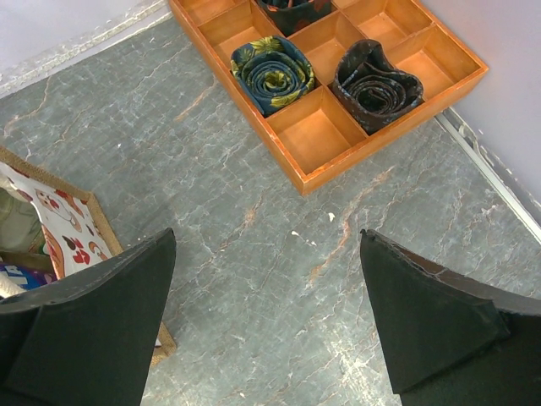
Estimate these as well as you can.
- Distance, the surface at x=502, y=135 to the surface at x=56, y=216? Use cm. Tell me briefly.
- From the surface at x=502, y=135 to the surface at x=56, y=216 it is 51.0 centimeters.
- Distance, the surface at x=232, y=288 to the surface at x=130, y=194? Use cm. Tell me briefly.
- From the surface at x=232, y=288 to the surface at x=130, y=194 it is 17.4 centimeters.
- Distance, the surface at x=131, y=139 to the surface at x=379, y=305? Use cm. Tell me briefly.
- From the surface at x=131, y=139 to the surface at x=379, y=305 it is 40.2 centimeters.
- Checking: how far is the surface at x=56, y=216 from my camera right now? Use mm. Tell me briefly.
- In camera coordinates, the surface at x=56, y=216 has a depth of 272 millimeters.
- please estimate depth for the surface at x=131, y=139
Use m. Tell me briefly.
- The surface at x=131, y=139 is at a depth of 0.433 meters.
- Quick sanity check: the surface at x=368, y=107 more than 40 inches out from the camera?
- No.
